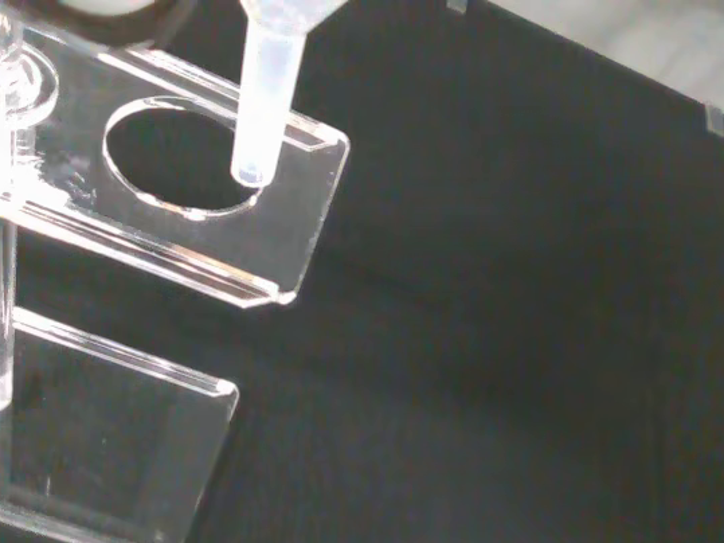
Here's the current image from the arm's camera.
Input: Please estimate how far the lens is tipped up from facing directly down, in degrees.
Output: 44
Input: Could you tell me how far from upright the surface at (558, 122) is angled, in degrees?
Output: 90
